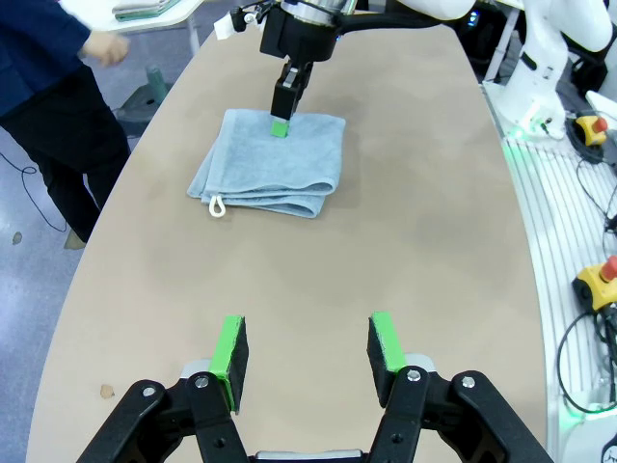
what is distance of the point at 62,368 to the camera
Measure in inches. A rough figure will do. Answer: It's roughly 13 inches from the lens.
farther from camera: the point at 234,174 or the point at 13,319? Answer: The point at 13,319 is more distant.
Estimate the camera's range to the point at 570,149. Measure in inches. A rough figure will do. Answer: 29 inches or so.
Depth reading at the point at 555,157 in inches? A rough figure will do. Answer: The camera is 28 inches from the point at 555,157.
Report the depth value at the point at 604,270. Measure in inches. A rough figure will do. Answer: Roughly 18 inches.
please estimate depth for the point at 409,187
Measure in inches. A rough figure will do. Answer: The camera is 18 inches from the point at 409,187.
